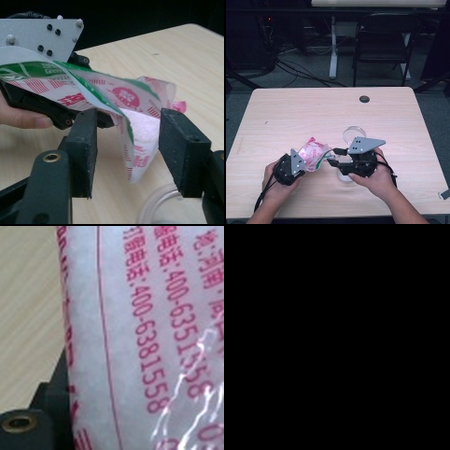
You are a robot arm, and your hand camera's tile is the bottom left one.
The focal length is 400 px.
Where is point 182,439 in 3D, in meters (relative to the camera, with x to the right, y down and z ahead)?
(0.012, 0.017, 0.063)

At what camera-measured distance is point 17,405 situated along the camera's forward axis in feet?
0.68

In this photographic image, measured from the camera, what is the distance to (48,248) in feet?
0.89

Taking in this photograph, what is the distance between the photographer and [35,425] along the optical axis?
78mm

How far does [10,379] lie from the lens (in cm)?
22.0

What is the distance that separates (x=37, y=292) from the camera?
251mm

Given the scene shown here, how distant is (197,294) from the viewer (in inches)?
2.93

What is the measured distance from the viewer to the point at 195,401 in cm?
6.5

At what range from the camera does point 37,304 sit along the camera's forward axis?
0.24 m

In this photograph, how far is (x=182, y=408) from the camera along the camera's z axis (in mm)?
66
